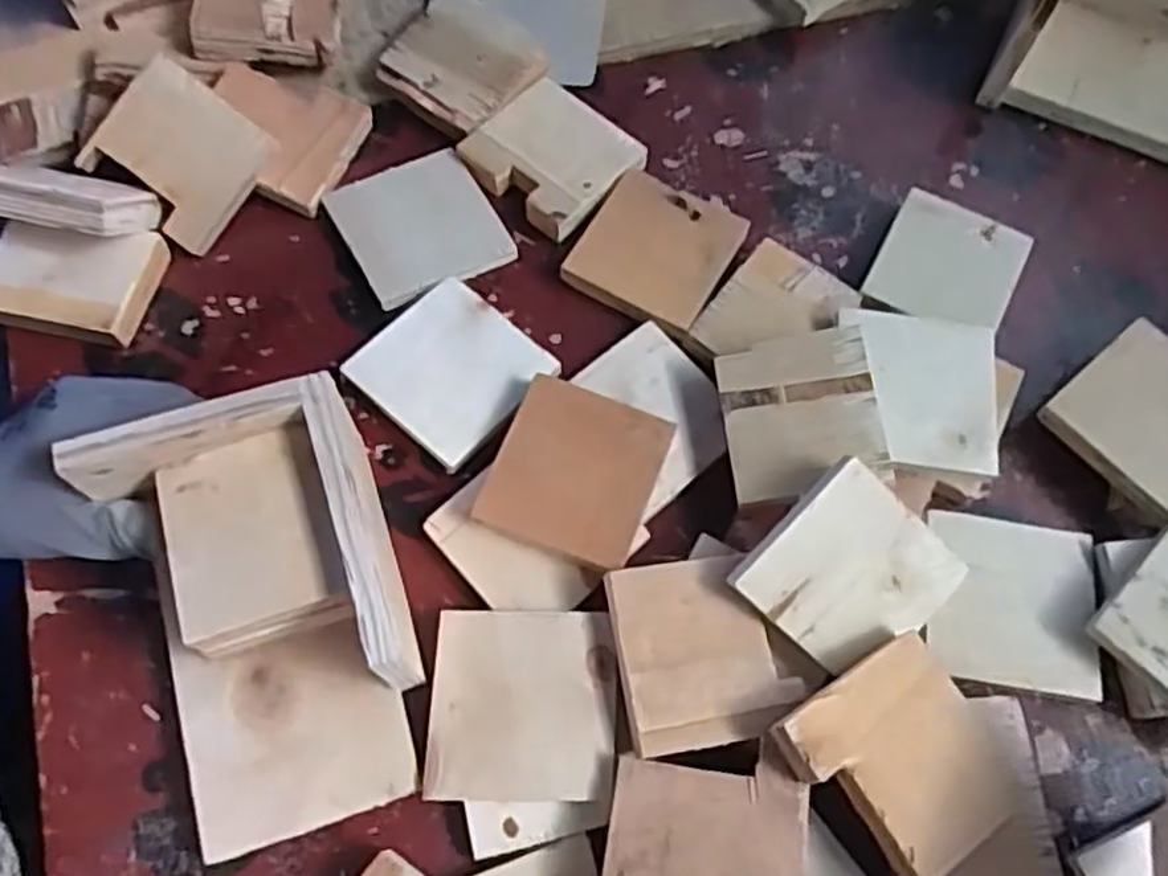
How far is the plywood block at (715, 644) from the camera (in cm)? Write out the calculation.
Edge pixels: (626, 709), (825, 673)
Actual span ≈ 10.2 cm
Span in pixels = √((825 - 626)² + (709 - 673)²) = 202 px
Focal length ≈ 880 px
Distance = focal length × actual span / span in pixels = 880 × 10.2 / 202 = 44.4 cm
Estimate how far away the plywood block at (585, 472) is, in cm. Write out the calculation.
Edge pixels: (604, 396), (544, 550)
Actual span ≈ 8.9 cm
Span in pixels = √((604 - 544)² + (550 - 396)²) = 165 px
Distance = focal length × actual span / span in pixels = 880 × 8.9 / 165 = 47.5 cm
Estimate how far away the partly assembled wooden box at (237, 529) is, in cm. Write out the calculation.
Edge pixels: (311, 373), (398, 690)
Actual span ≈ 15.0 cm
Span in pixels = √((398 - 311)² + (690 - 373)²) = 329 px
Distance = focal length × actual span / span in pixels = 880 × 15.0 / 329 = 40.1 cm
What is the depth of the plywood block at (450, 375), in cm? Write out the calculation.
Edge pixels: (395, 424), (504, 315)
Actual span ≈ 8.9 cm
Span in pixels = √((504 - 395)² + (424 - 315)²) = 154 px
Distance = focal length × actual span / span in pixels = 880 × 8.9 / 154 = 50.9 cm
